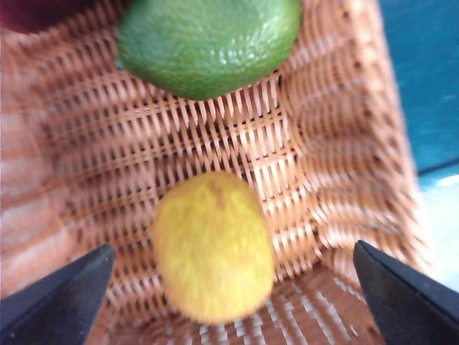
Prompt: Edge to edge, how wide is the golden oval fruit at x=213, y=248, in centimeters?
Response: approx. 5.5 centimeters

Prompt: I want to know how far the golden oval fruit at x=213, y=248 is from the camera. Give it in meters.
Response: approx. 0.143 meters

